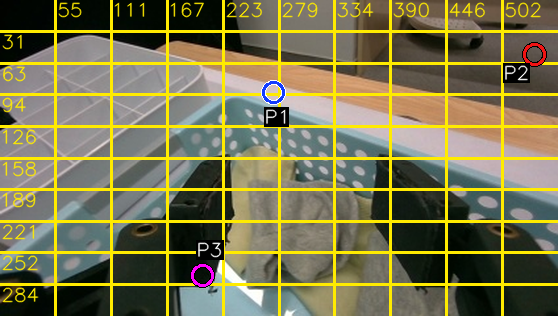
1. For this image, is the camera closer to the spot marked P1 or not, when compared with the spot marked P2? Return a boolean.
True
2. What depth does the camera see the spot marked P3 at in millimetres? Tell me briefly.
72 millimeters.
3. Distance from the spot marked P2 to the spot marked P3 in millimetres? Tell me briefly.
Around 1921 millimeters, point to point.
